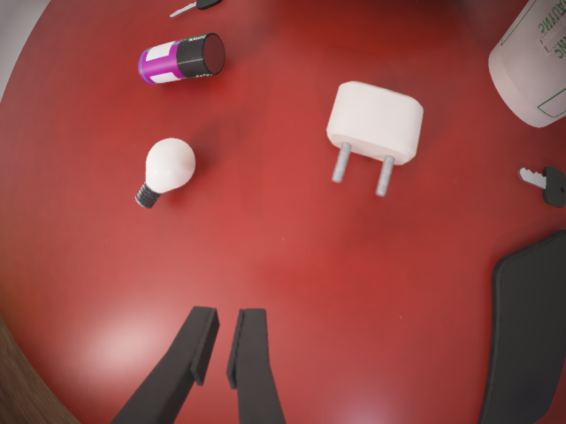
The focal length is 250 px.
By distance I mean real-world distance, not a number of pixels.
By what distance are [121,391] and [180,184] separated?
0.654 ft

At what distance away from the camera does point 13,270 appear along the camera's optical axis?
8.26 inches

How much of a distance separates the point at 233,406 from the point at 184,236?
11.3cm

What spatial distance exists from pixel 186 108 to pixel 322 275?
0.122 metres

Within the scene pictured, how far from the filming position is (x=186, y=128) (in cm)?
13.1

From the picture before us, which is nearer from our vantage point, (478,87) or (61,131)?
(478,87)

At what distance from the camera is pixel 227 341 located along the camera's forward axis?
121 mm

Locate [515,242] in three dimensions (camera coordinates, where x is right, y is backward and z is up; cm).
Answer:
(12.2, -8.8, -1.6)

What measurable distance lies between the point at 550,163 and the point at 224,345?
0.222 metres

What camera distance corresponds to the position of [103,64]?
16.0 centimetres

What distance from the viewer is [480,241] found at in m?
0.093

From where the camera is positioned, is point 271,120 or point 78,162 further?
point 78,162

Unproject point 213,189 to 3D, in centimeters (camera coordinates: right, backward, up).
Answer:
(-3.6, -12.5, 1.2)

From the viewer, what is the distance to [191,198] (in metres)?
0.128

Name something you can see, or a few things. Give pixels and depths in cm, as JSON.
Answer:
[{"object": "phone", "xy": [516, 328], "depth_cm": 7.7}, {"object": "plug", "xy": [374, 128], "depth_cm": 8.4}, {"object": "bulb", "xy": [165, 170], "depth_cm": 10.5}, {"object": "battery", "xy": [182, 59], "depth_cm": 10.8}, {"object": "key", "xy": [547, 185], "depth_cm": 7.9}]

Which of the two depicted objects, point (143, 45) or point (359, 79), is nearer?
point (359, 79)

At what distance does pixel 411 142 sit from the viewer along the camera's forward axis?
82 millimetres

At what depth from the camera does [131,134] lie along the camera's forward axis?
0.142 m
